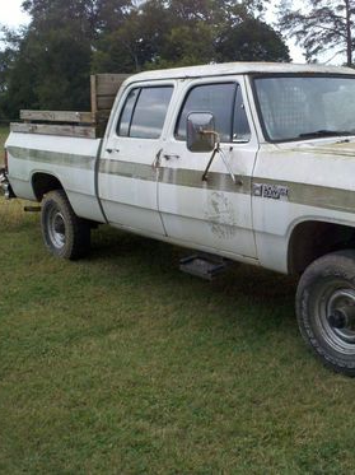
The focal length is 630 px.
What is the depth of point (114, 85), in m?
6.516
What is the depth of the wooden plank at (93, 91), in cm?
635.5
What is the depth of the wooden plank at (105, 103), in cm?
643.0
